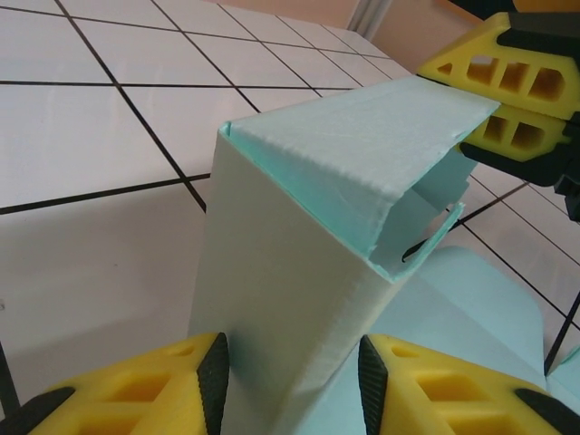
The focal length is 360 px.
[request] Please report the distance between the lens and the box at (299, 271).
[reply] approximately 68 mm
[request] How far off is the surface at (72, 335) from whoever took this picture?
[reply] approximately 127 mm
[request] Looking at this photo, is the surface at (438, 113) farther from the camera than the surface at (46, 215)? True or false?
[reply] false
